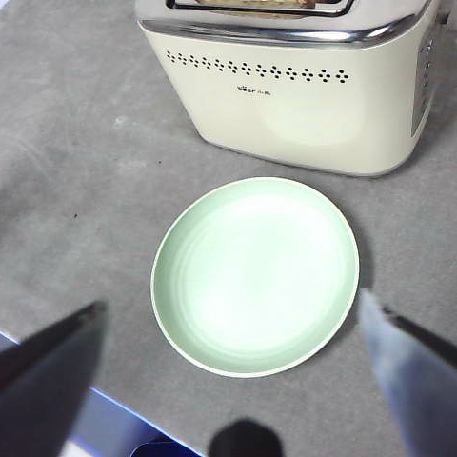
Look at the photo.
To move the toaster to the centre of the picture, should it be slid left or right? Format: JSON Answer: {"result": "left"}
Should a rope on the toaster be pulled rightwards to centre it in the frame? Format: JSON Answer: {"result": "no"}
